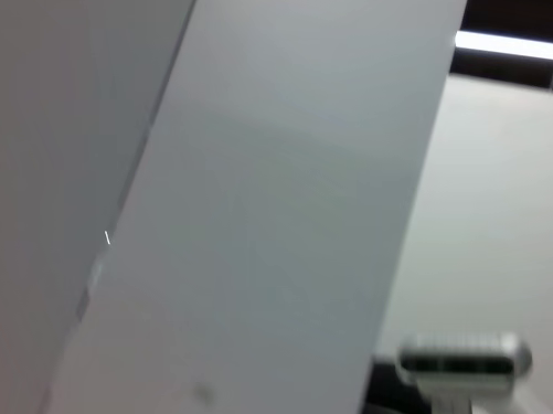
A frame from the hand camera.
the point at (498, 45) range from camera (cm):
407.4
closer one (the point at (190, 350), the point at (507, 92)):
point at (190, 350)
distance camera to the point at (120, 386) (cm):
89.8
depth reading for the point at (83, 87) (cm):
83.7
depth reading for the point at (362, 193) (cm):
95.3
